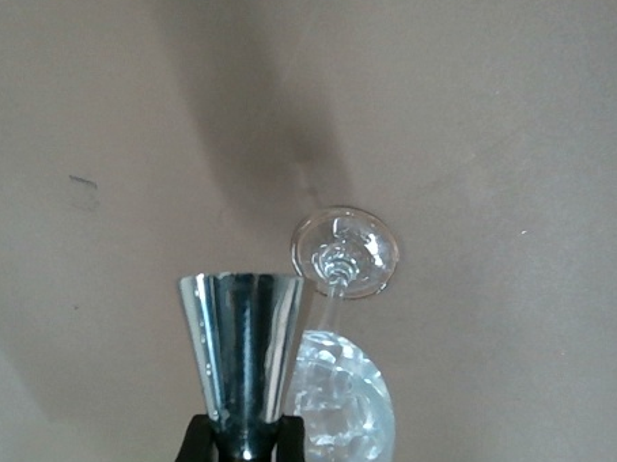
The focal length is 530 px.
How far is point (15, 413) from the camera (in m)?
0.54
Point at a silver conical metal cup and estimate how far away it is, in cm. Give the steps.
Pixel: (245, 317)
Opposite edges: (245, 273), (245, 458)
Size in pixels = 458 − 273 = 185 px
Real size ≈ 5.0 cm
Depth = focal length × real size ÷ size in pixels = 530 × 5.0 ÷ 185 = 14.3 cm
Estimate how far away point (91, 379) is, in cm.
47.7
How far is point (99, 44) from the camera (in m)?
0.30
